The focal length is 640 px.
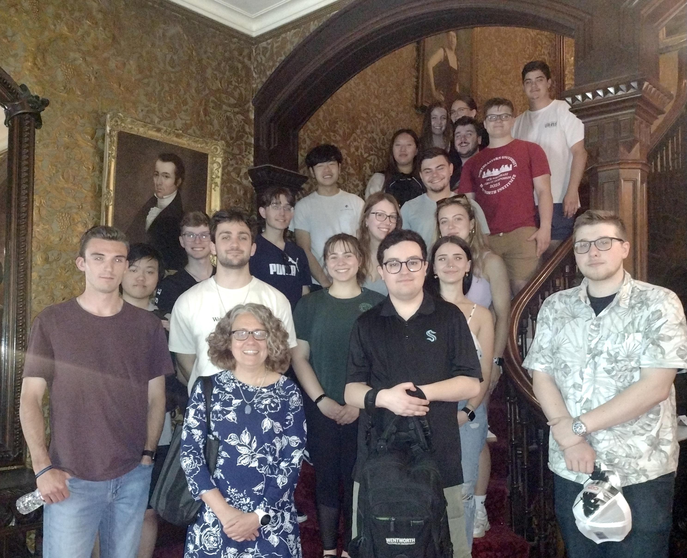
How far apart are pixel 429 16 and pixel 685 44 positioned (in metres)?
2.01

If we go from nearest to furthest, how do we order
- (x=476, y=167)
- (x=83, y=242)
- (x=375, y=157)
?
(x=83, y=242), (x=476, y=167), (x=375, y=157)

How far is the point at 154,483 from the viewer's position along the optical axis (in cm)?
278

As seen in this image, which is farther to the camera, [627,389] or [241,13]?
[241,13]

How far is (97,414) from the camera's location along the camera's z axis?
238cm

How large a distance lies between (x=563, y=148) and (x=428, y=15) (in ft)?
3.93

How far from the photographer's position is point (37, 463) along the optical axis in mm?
2281

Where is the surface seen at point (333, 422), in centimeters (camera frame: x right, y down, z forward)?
(-4, 61, 270)

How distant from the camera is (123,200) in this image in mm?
3939

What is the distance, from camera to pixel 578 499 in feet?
6.87

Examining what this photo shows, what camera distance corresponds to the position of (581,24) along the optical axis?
3.26 meters

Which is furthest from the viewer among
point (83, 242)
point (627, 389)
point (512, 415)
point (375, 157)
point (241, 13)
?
point (375, 157)

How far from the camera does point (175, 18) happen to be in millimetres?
4367

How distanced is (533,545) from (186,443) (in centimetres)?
180

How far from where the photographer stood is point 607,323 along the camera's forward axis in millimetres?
2176

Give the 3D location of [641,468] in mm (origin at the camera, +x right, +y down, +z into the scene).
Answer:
(963, 611, 2062)

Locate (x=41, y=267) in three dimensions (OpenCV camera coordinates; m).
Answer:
(-1.68, -0.06, 3.55)

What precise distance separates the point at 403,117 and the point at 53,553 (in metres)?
4.62

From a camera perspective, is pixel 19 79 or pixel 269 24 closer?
pixel 19 79

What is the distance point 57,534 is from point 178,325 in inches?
37.0

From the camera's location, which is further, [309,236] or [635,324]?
[309,236]

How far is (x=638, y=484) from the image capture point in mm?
2074

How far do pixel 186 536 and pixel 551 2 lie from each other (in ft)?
10.2
